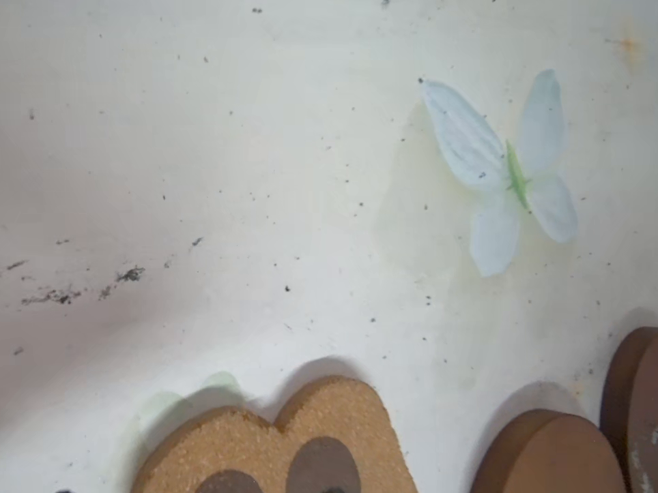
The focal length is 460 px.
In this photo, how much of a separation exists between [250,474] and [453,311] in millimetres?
112

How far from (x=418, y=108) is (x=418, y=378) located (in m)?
0.102

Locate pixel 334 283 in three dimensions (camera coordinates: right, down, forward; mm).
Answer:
(0, 12, 170)

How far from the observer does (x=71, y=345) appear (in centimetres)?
10.8

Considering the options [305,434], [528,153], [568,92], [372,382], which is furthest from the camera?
[568,92]

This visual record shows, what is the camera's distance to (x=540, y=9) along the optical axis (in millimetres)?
275

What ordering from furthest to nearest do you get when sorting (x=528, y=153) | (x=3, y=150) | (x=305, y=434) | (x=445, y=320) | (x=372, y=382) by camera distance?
(x=528, y=153) > (x=445, y=320) > (x=372, y=382) > (x=305, y=434) > (x=3, y=150)

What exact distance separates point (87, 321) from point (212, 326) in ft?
0.126

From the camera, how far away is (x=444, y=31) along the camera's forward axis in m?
0.222

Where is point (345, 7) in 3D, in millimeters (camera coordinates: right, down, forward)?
(4, -84, 184)

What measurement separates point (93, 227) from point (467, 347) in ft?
0.532

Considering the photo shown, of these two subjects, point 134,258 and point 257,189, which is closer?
point 134,258

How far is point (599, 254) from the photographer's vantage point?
29.5cm

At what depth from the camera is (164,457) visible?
4.62 inches

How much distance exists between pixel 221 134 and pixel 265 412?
8.5cm

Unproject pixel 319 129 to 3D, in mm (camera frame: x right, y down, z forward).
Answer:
(-5, -39, 171)

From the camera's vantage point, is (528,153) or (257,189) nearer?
(257,189)

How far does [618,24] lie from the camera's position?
1.080ft

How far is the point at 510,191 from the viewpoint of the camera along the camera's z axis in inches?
9.64

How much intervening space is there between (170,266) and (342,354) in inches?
2.82

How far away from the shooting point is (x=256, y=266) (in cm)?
14.8

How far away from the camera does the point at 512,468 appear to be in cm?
21.0

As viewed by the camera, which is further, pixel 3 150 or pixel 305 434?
pixel 305 434
